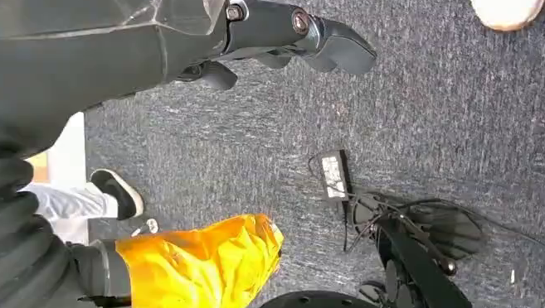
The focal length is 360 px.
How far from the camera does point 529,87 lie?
1.857 feet

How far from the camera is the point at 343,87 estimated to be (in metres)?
0.750

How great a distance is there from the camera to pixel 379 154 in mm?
722

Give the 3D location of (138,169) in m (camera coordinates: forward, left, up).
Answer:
(1.177, 0.442, -0.051)

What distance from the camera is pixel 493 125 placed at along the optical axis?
60.0 cm

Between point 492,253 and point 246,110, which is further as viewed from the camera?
point 246,110

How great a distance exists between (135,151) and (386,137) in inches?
32.36

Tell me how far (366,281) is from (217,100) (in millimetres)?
577

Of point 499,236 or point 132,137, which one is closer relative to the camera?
point 499,236

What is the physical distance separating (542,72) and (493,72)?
0.069 meters

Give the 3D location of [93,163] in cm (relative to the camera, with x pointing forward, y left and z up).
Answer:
(132.5, 66.3, -3.5)

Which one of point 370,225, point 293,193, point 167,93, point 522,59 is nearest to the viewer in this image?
point 522,59

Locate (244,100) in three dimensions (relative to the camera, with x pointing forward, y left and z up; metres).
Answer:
(0.900, 0.071, 0.135)

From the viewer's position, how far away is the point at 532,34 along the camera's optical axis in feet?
1.829

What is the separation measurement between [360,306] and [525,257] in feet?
1.628

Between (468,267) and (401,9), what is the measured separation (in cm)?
50.2

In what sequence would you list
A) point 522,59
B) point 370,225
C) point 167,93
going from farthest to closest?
point 167,93
point 370,225
point 522,59

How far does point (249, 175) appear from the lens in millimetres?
919

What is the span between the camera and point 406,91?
67.7 centimetres

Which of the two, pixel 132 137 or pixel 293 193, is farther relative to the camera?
pixel 132 137

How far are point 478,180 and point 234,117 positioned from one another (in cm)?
57.4

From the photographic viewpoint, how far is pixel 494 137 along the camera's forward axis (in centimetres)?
60.2

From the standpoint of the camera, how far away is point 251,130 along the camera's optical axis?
2.945 ft
